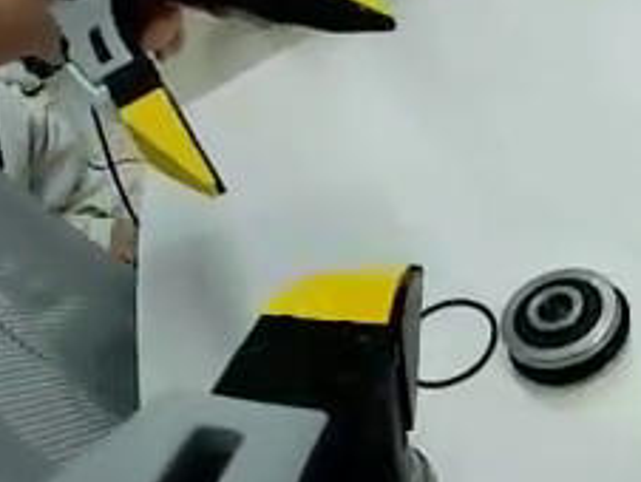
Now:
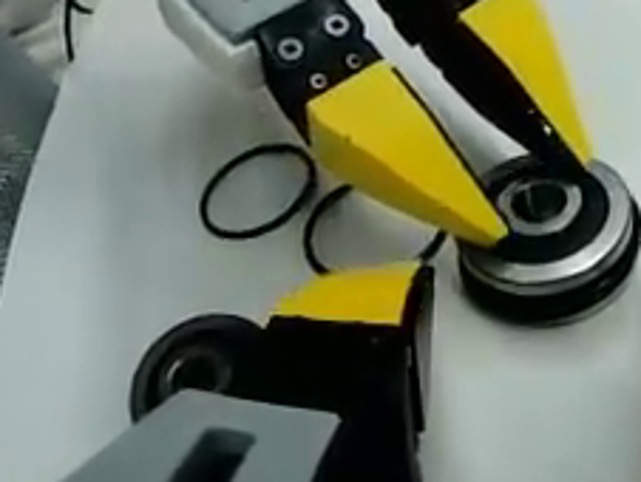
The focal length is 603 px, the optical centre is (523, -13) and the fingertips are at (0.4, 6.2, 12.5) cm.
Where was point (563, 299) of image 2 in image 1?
[580, 368]
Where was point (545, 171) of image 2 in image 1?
[556, 284]
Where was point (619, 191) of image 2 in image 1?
[610, 291]
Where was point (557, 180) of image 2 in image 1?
[564, 289]
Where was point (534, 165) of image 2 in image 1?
[548, 282]
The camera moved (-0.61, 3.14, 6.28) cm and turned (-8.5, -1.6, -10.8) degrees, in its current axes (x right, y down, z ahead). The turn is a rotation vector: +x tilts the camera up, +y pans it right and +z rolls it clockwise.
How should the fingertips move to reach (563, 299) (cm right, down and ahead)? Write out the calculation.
Same point in image 1: (580, 368)
Lens distortion: too large to triangulate
Depth by eye ≈ 11.9 cm
Right of the camera ≈ 0.9 cm
Down from the camera ≈ 6.8 cm
Offset = (right, down, depth) - fingertips = (0.9, 6.8, 11.9) - (0.4, 6.2, 12.5) = (0.5, 0.6, -0.6) cm
Between the fingers? yes
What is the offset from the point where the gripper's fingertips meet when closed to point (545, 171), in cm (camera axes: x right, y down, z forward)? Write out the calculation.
Same point in image 1: (556, 284)
Lens distortion: too large to triangulate
Depth by eye ≈ 14.1 cm
Right of the camera ≈ 0.5 cm
Down from the camera ≈ 4.5 cm
Offset = (right, down, depth) - fingertips = (0.5, 4.5, 14.1) - (0.4, 6.2, 12.5) = (0.1, -1.7, 1.6) cm
Between the fingers? no
